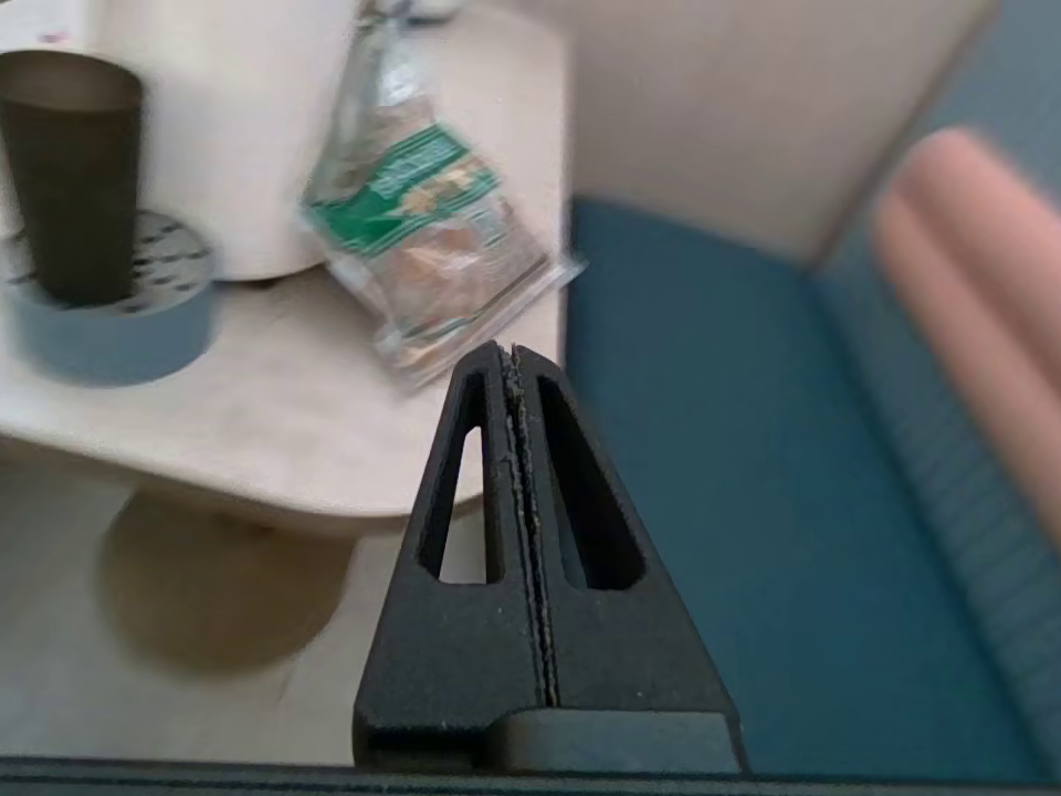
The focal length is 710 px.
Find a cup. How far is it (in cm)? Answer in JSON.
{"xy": [45, 145], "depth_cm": 31.8}
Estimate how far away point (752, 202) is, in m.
1.340
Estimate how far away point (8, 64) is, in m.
0.342
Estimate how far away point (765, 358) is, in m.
1.099
